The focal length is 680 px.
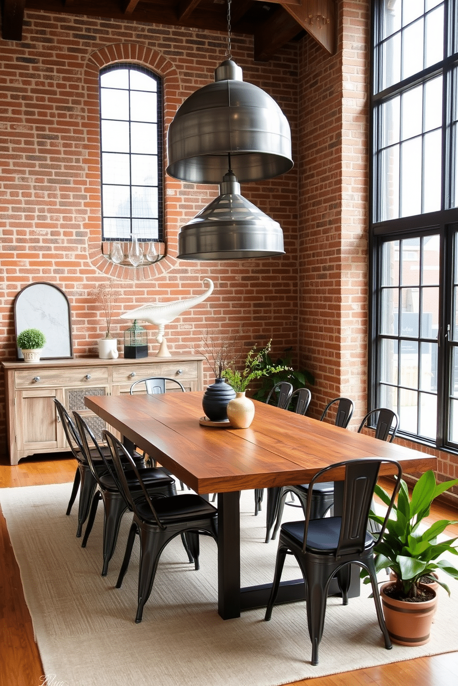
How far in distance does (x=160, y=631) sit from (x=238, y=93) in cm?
235

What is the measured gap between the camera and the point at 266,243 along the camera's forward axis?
3.10 m

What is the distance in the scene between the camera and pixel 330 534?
2.96 meters

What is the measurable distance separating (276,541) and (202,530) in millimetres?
1032

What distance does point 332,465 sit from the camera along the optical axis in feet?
8.75

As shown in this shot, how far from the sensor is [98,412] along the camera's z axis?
4543 millimetres

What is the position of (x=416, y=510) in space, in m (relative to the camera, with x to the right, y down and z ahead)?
(0.81, 0.73, 2.96)

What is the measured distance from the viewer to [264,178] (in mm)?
3578

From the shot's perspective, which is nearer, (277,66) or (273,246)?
(273,246)

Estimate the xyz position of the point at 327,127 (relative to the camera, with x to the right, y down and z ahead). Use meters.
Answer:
(0.91, -2.00, 6.33)

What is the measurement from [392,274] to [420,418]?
48.8 inches

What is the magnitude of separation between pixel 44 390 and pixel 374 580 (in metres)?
3.84

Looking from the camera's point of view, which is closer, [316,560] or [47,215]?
[316,560]

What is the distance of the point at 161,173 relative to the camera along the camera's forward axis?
6848mm

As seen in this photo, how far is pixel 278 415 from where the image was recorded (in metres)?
4.26

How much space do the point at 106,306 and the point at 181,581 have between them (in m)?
3.58

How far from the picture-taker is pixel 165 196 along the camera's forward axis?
6785 millimetres

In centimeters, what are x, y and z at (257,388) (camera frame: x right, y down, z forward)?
(30, 48, 719)

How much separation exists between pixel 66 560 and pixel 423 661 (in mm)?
2008

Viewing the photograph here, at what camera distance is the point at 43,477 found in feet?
18.4

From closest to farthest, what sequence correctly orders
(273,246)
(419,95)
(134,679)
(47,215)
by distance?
1. (134,679)
2. (273,246)
3. (419,95)
4. (47,215)

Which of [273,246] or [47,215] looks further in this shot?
[47,215]

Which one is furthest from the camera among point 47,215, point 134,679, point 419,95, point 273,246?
point 47,215
